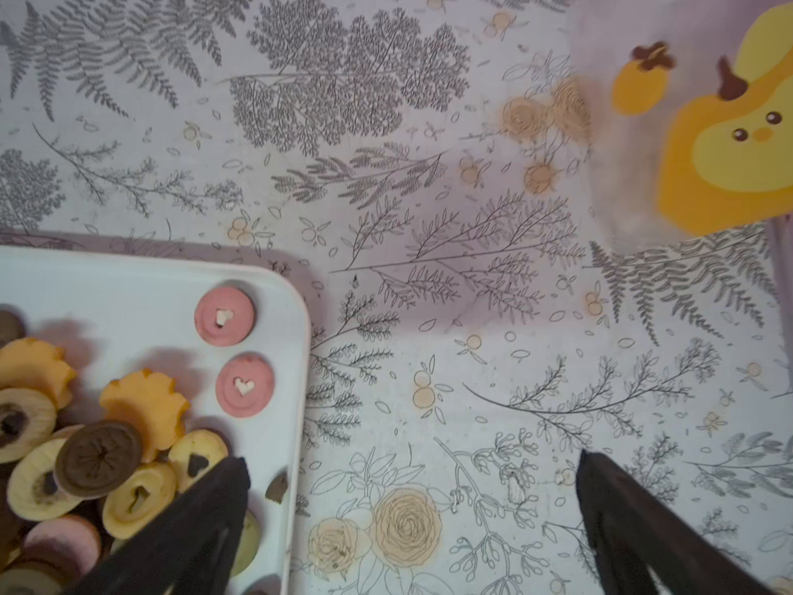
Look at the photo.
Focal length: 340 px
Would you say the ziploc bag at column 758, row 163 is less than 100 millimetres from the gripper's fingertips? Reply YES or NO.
NO
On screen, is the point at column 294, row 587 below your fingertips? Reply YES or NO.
YES
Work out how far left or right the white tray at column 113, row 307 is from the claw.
171 millimetres to the left
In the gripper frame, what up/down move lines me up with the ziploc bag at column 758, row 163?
64 millimetres up
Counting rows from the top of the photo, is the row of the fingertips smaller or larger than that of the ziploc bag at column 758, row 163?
larger
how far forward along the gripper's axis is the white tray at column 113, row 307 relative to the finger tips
104 millimetres
